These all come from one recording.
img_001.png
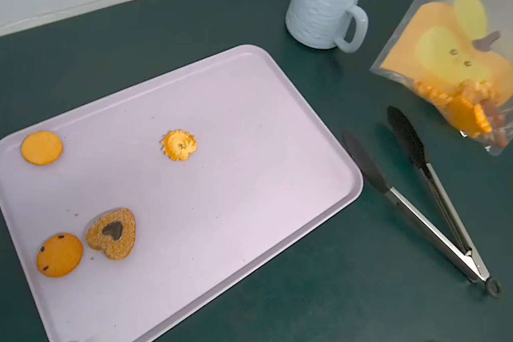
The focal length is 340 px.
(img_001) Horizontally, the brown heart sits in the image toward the left.
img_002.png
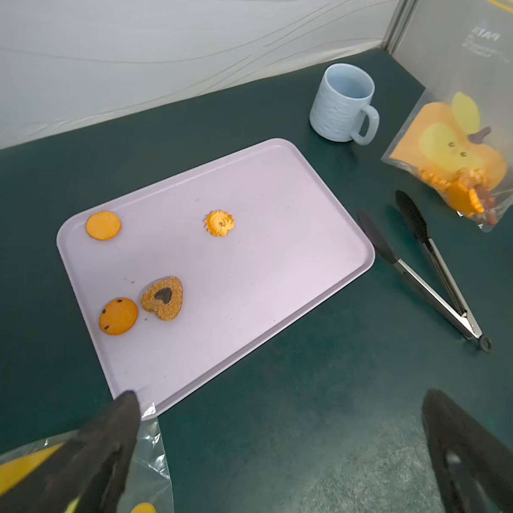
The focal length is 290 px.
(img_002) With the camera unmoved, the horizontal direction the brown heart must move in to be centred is right.
